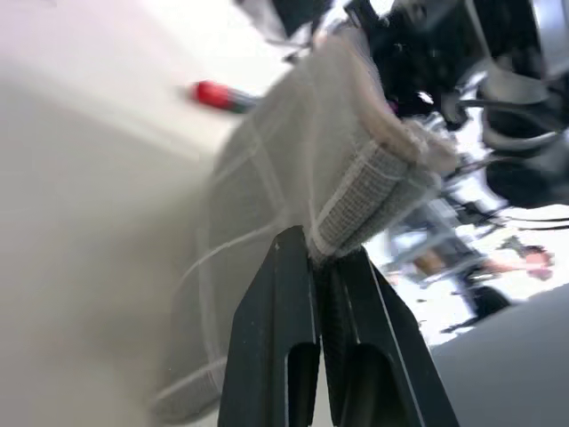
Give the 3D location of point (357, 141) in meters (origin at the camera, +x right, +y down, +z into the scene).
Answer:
(0.015, -0.014, 0.064)

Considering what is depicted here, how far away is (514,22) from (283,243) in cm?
19.6

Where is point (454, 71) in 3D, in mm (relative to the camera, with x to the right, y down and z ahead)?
(105, -85, 203)

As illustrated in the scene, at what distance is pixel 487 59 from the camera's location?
0.193 meters

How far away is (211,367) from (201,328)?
0.058 feet

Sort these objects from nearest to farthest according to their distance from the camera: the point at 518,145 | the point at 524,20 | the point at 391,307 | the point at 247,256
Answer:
the point at 391,307
the point at 247,256
the point at 524,20
the point at 518,145

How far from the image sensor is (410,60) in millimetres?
204

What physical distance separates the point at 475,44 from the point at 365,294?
0.191m

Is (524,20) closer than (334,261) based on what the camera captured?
No

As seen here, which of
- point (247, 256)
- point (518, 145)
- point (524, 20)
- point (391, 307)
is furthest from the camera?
point (518, 145)

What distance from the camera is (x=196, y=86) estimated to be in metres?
0.289

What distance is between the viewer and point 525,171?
316 millimetres

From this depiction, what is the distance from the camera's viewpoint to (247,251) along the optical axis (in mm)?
122

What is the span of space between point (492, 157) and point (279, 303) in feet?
1.079

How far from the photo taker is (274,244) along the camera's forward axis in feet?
0.246

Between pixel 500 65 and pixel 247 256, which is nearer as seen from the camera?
pixel 247 256

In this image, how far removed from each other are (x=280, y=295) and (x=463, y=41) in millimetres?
197

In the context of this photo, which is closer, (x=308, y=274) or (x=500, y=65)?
(x=308, y=274)

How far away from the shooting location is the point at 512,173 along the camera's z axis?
1.061 feet

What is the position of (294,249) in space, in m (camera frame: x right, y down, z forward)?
(0.003, 0.007, 0.072)

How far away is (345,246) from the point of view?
7.0 cm

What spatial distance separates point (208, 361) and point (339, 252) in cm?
6.3

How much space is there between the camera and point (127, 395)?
0.112 m
